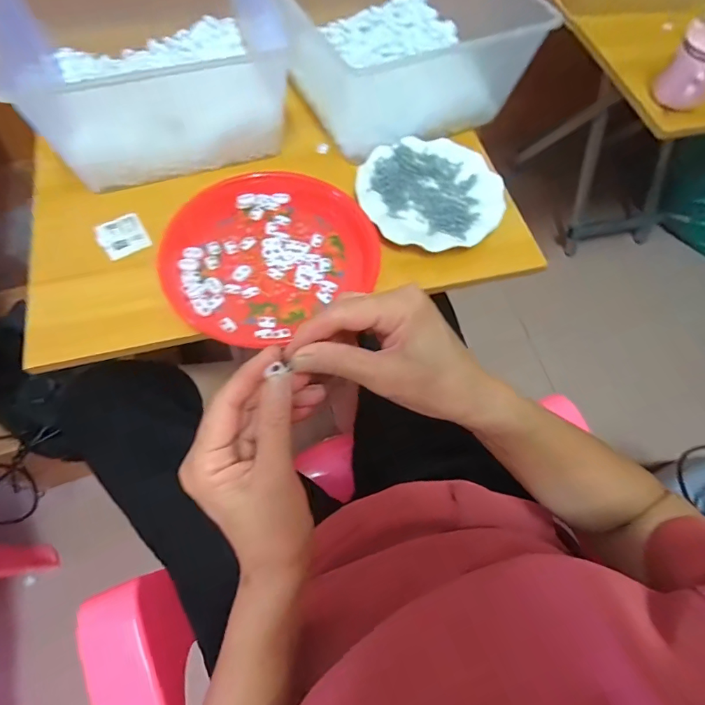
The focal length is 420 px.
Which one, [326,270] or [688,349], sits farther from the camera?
[688,349]

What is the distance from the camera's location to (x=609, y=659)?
0.677 feet

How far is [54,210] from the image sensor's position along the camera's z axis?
50.4 cm

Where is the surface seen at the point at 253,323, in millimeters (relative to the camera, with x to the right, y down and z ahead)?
(-108, -32, 461)

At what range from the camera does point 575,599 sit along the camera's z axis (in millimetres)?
239

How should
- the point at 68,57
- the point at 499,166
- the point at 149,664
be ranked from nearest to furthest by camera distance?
1. the point at 149,664
2. the point at 68,57
3. the point at 499,166

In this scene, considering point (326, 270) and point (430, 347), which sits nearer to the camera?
point (430, 347)

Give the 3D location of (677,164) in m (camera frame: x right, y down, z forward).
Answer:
(0.786, -0.456, 1.025)

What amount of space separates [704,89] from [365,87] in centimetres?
47.0

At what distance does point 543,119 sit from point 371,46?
668mm

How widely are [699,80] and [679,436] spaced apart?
2.808 ft

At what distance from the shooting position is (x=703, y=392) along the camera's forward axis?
1.03 meters

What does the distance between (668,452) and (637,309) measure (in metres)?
0.39

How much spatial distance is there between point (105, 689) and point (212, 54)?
0.75m

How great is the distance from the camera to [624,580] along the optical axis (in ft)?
0.86

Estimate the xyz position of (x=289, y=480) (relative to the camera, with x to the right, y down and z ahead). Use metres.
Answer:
(-0.036, 0.075, 0.246)

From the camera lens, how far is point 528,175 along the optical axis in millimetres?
1245

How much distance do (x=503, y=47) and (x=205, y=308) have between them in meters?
0.51

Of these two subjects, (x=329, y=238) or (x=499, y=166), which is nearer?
(x=329, y=238)

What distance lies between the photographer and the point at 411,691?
22.8 cm

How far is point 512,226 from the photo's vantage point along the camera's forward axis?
53.1 cm

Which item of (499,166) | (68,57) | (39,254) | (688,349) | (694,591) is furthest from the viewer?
(499,166)

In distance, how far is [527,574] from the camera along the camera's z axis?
0.27 meters
